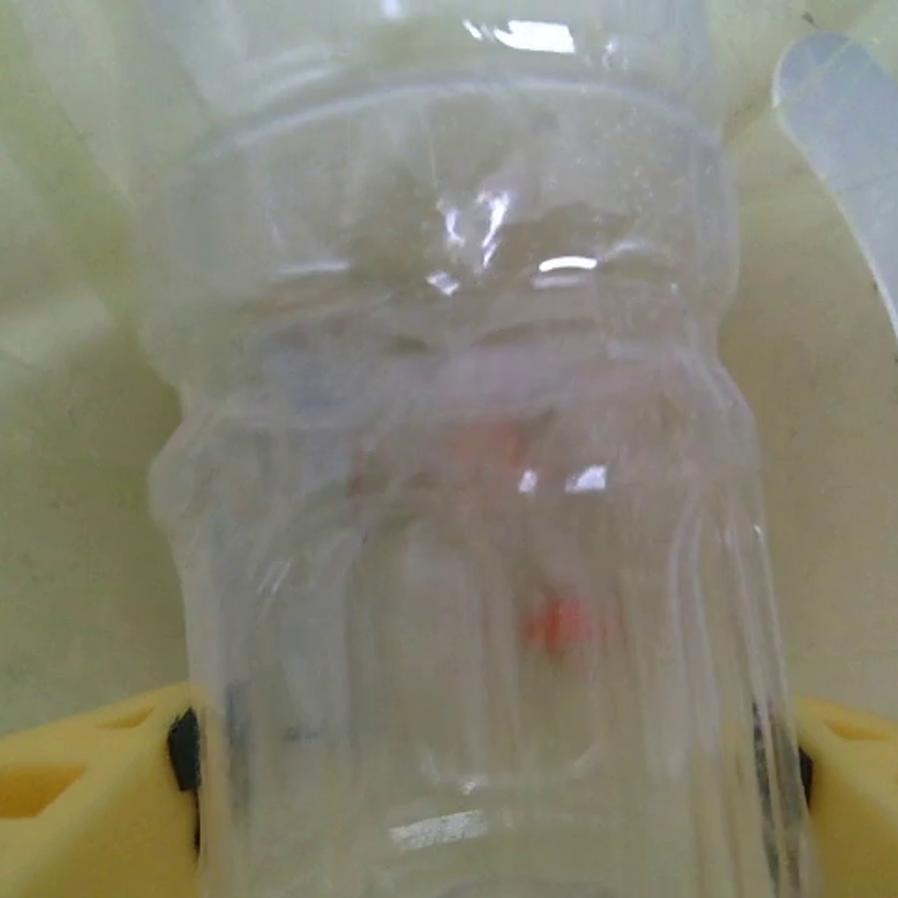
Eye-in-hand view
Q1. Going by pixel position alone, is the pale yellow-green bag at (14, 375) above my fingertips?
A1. yes

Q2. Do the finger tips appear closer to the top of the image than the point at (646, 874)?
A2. yes

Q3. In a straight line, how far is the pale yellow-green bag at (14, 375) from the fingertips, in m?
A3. 0.191 metres

